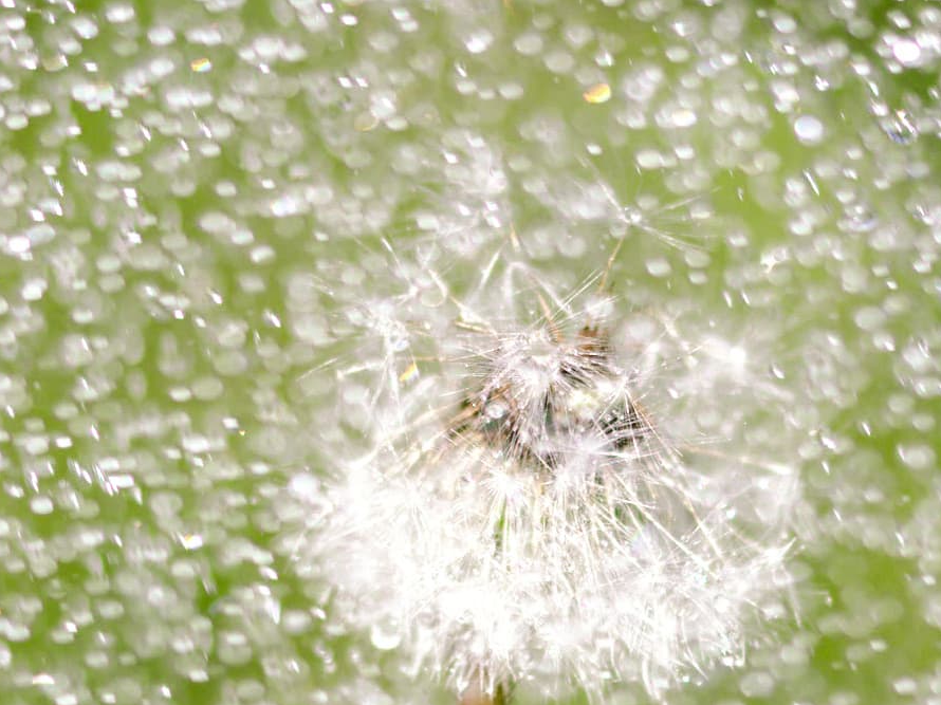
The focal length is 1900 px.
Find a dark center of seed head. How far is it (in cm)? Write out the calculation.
Pixel: (556, 410)
Edge pixels: (457, 413), (640, 407)
Span in the image = √((640 - 457)² + (413 - 407)²) = 183 px
True span ≈ 1.5 cm
Depth = focal length · true span / span in the image = 1900 · 1.5 / 183 = 15.6 cm
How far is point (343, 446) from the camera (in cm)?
16.3
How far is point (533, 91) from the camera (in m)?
0.166
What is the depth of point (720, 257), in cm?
16.5
